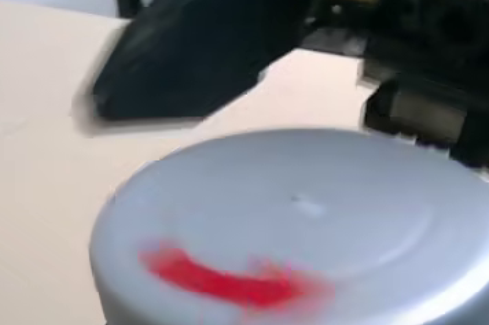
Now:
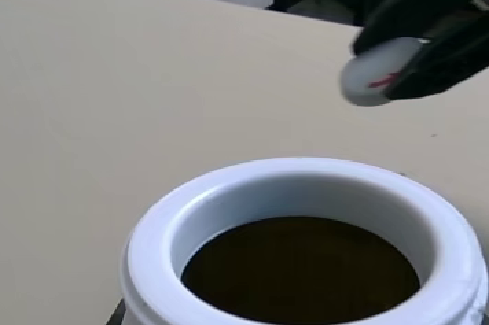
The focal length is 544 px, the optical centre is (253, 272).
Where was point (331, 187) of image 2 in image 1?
moved
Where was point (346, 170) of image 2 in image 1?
moved
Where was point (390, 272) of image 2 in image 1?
moved
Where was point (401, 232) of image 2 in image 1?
moved
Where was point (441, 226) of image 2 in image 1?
moved
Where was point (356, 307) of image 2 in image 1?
moved
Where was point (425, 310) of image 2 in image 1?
moved
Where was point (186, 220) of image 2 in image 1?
moved
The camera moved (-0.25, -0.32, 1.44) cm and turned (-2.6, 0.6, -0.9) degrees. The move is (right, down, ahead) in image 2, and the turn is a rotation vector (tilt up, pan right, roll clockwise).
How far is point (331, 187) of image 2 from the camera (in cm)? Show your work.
In image 1: it moved, so can't triangulate
Depth by eye ≈ 9.0 cm
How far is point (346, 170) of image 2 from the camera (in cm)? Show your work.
In image 1: it moved, so can't triangulate
Depth by eye ≈ 9.0 cm
